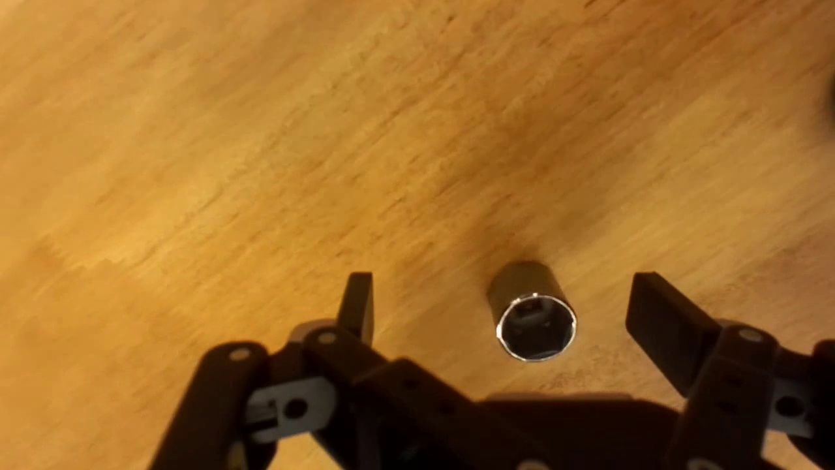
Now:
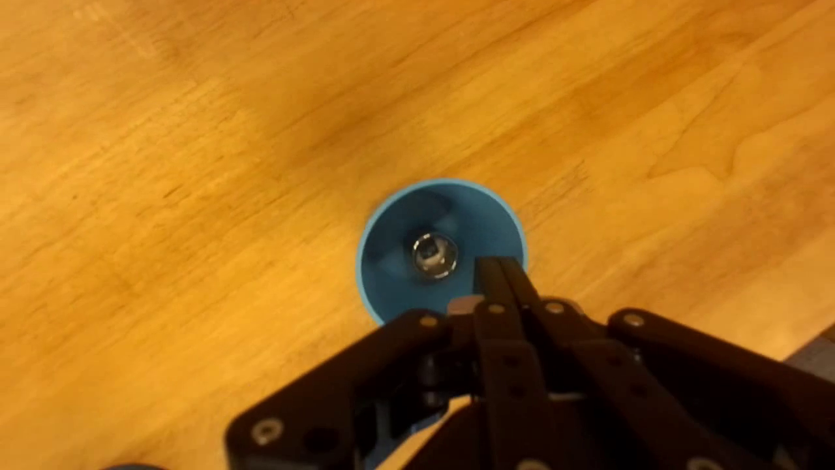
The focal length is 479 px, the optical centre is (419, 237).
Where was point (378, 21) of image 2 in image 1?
out of view
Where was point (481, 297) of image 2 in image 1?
on the gripper
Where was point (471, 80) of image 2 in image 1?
out of view
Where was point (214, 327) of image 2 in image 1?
[629, 229]
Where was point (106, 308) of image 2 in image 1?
[473, 204]
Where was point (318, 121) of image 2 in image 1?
out of view
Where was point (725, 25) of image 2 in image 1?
out of view
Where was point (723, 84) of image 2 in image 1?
out of view
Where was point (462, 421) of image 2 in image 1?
on the gripper
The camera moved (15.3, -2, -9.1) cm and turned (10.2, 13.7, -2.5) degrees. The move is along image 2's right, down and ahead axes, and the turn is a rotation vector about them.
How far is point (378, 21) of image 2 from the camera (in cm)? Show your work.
Same point in image 1: out of view, so can't triangulate
Estimated depth ≈ 26.8 cm
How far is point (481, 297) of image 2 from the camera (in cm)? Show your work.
Same point in image 1: it moves with the camera, so can't triangulate
Estimated depth ≈ 14.1 cm
